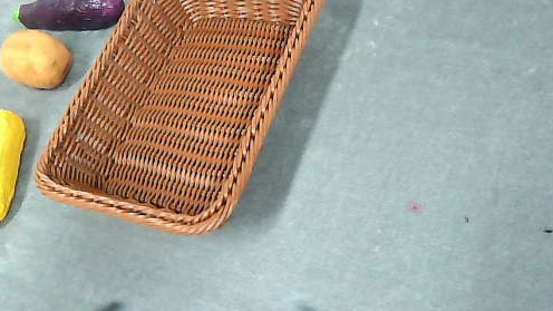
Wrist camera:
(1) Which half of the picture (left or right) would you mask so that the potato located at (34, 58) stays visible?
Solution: right
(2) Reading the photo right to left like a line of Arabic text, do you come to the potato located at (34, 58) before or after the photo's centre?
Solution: after
